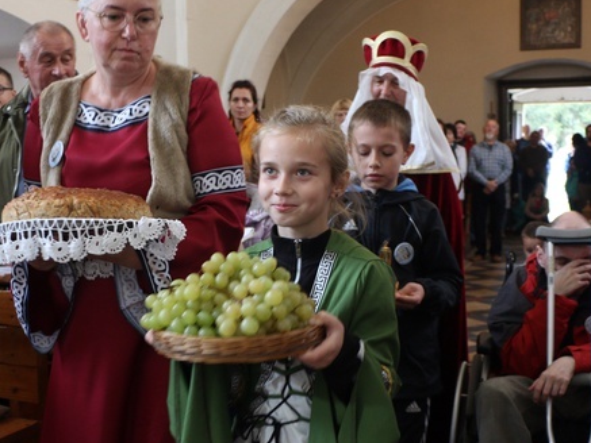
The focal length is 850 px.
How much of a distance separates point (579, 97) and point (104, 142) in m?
18.6

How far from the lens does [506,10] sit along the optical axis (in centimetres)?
1607

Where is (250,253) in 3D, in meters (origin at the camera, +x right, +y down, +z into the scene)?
(-0.11, 0.08, 2.08)

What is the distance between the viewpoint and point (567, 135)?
64.3 ft

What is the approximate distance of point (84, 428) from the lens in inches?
82.5

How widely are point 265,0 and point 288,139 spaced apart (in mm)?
8700

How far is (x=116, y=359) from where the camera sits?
2072 mm

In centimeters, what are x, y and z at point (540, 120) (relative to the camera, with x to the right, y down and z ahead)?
(557, -229, 1981)

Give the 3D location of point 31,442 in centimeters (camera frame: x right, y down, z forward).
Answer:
(-90, 75, 281)

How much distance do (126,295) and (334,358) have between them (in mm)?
633

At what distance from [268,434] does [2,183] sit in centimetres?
193

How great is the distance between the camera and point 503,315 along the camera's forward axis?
2.89m

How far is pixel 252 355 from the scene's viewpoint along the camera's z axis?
1.48 metres

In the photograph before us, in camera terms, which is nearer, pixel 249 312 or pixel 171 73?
pixel 249 312

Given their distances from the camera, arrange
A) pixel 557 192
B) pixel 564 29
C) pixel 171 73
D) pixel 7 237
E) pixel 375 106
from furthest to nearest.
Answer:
pixel 557 192 → pixel 564 29 → pixel 375 106 → pixel 171 73 → pixel 7 237

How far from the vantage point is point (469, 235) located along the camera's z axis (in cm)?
1265

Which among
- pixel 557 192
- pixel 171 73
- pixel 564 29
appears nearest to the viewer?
pixel 171 73

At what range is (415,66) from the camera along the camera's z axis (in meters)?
4.07

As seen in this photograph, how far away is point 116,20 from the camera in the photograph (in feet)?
6.60

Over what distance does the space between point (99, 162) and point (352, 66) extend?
14219mm

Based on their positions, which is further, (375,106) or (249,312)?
(375,106)

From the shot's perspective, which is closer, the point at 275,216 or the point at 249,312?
the point at 249,312

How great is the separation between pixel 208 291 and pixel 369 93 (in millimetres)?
2303
